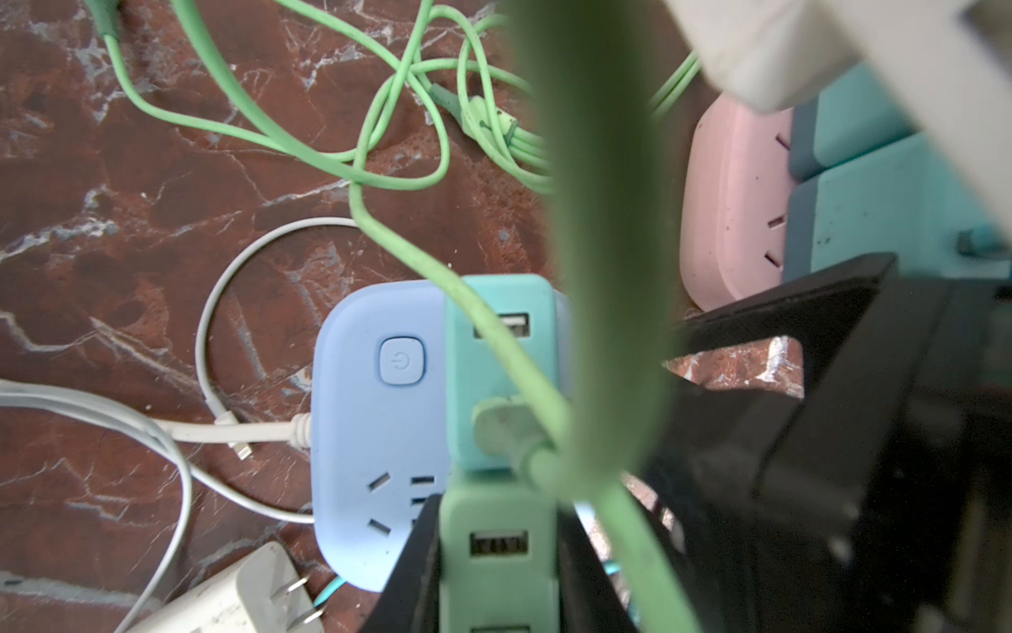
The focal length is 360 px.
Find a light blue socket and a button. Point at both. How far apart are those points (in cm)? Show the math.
Light blue socket: at (479, 381), depth ≈ 7.8 cm
Button: at (402, 352), depth ≈ 11.8 cm
Offset across the image ≈ 2.8 cm
Depth offset = 11.8 - 7.8 = 4.0 cm
Straight-line distance = sqrt(offset across the image^2 + depth offset^2) = sqrt(2.8^2 + 4.0^2) = 4.9 cm
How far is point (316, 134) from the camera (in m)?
0.16
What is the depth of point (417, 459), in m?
0.12
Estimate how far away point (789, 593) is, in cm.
4.5
